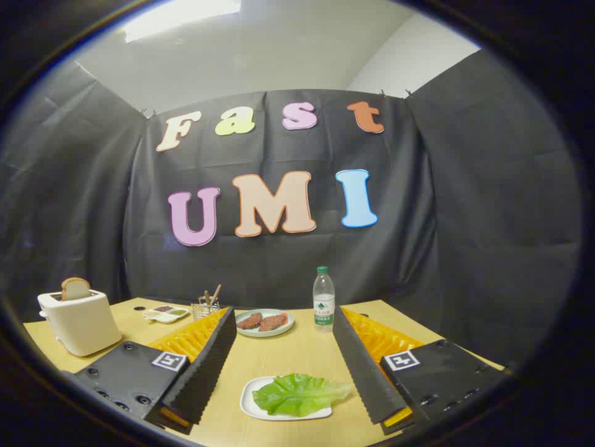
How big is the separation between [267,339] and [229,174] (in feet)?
2.88

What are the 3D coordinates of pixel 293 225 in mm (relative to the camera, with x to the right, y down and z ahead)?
(-18, 11, 941)

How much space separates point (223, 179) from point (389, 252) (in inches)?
35.98

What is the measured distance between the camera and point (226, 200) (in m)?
0.96

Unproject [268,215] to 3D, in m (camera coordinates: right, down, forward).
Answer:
(-0.138, -0.042, 0.949)

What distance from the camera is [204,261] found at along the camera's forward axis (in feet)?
3.03

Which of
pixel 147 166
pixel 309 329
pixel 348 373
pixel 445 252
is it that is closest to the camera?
pixel 348 373

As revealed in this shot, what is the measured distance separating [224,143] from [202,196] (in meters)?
0.36

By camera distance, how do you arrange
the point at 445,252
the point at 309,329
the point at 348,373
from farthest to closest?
the point at 445,252, the point at 309,329, the point at 348,373

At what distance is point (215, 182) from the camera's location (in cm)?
98.1

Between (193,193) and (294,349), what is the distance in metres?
0.95

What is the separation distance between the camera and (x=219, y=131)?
1026 millimetres

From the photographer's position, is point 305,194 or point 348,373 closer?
point 348,373

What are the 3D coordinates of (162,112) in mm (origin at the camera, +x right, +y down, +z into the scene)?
(-1014, -988, 1065)

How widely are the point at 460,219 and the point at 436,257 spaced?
26.6 cm

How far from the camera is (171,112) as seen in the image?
106.4 centimetres

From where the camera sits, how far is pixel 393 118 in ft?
3.19

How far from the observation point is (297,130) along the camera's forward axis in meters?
1.01

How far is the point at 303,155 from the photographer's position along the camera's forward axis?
0.99m

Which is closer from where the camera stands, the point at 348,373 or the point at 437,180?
the point at 348,373

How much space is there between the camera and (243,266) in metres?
0.92

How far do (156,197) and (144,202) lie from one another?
0.10 m

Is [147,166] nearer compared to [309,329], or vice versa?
[309,329]
